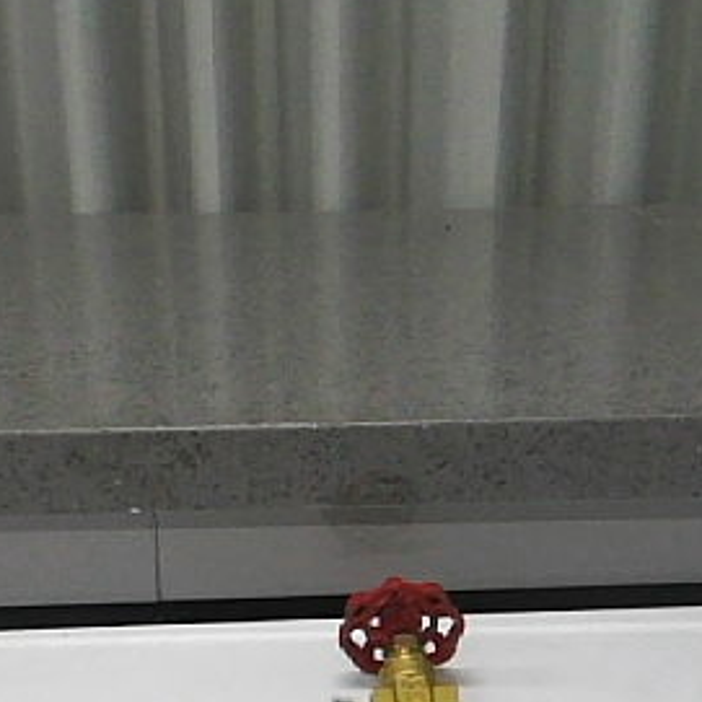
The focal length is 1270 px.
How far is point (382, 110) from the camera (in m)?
1.019
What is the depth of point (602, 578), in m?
0.601
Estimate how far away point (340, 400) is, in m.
0.586
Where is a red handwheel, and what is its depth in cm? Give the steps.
Pixel: (402, 607)
Opposite edges: (341, 630), (459, 616)
Size in the image = sqrt((459 - 341)^2 + (630 - 616)^2) = 119 px
Physical size ≈ 4.9 cm
Distance from the camera = focal length * physical size / size in the image = 1270 * 4.9 / 119 = 52.3 cm
